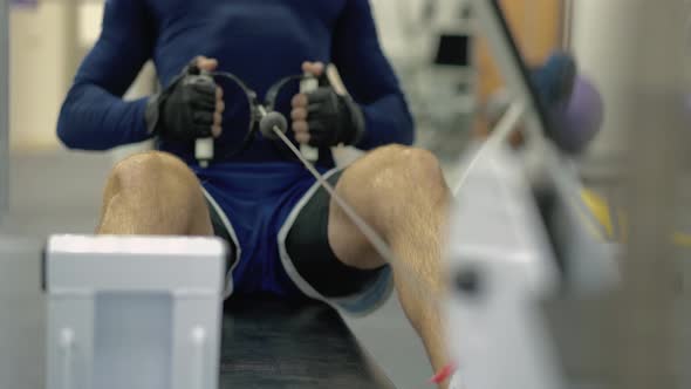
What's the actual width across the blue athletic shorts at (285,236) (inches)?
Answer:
Close to 13.5 inches.
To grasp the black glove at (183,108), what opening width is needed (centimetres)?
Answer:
About 9.1 centimetres.
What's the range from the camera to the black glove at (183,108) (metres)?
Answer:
About 1.914 metres from the camera.
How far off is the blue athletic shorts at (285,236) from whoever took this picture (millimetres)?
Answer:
The blue athletic shorts at (285,236) sits about 1981 millimetres away.
